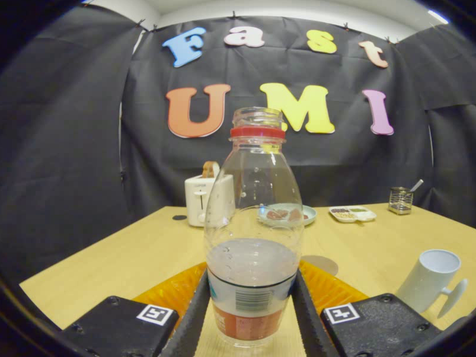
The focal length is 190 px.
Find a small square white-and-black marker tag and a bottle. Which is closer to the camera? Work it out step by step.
Small square white-and-black marker tag: pixel (340, 314), depth ~ 6.2 cm
Bottle: pixel (253, 217), depth ~ 9.7 cm
Comparison: 6.2 < 9.7
Closer to the camera: small square white-and-black marker tag
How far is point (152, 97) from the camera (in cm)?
79.2
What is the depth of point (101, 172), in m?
0.688
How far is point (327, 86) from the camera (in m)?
0.824
